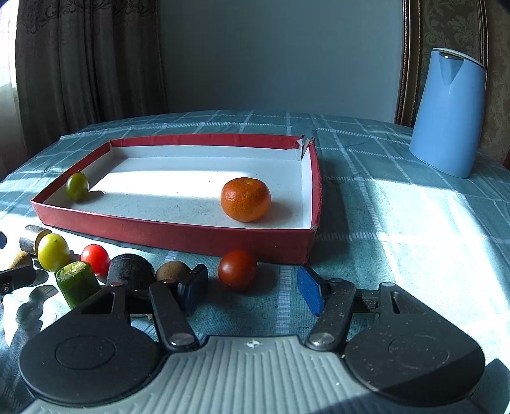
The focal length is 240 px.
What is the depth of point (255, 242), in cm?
16.3
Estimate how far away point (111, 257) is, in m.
0.180
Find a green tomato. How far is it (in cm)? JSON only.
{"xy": [76, 186], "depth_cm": 23.7}
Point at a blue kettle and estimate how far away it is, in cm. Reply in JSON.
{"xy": [447, 131], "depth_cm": 29.6}
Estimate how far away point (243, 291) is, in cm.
15.7
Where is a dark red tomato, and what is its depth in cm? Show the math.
Location: (238, 266)
Edge pixels: (223, 256), (251, 284)
Apparent size = √((251 - 223)² + (284 - 256)²) = 40 px
Actual size ≈ 2.6 cm
Distance from the camera = focal length × actual size / apparent size = 240 × 2.6 / 40 = 15.6 cm
